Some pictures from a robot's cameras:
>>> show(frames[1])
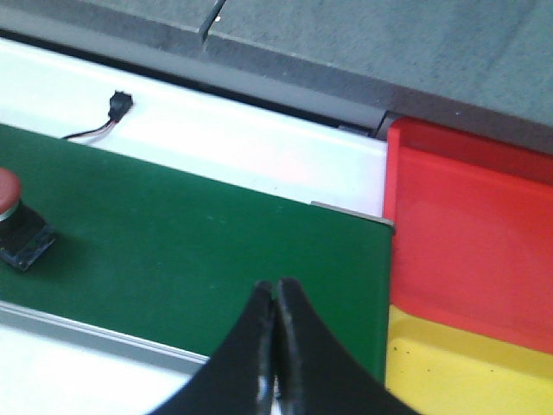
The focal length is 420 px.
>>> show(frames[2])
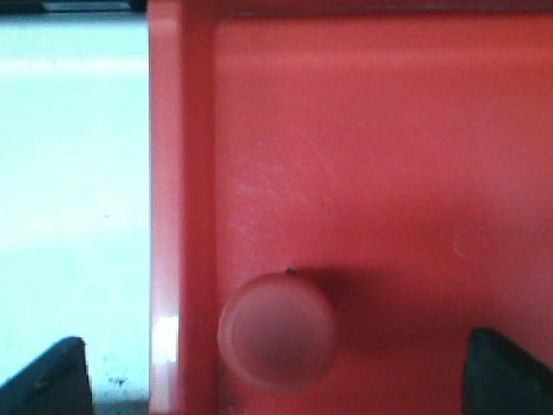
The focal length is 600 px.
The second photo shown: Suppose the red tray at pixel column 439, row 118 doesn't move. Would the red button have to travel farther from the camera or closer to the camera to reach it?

farther

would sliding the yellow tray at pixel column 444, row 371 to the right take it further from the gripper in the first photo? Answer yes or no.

yes

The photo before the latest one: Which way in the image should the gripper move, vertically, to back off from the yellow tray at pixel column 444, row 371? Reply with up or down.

up

